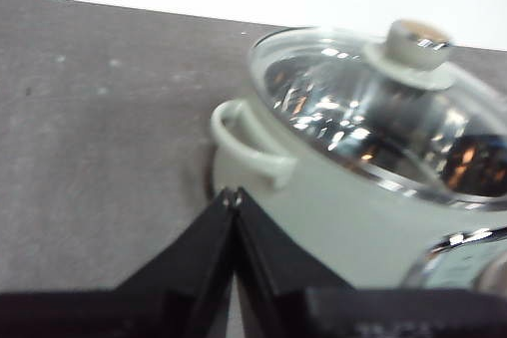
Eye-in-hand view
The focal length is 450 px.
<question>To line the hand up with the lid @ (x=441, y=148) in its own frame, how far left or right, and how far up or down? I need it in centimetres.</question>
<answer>Right by 19.6 cm, then down by 11.1 cm</answer>
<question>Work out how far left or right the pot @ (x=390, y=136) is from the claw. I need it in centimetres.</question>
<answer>Right by 15.6 cm</answer>
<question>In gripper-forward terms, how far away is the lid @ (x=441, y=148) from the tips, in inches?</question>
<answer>Approximately 10.8 in</answer>
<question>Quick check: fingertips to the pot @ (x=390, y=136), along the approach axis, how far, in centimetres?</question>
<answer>Approximately 29.9 cm</answer>
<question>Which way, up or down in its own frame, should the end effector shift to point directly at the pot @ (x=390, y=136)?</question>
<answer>Down</answer>
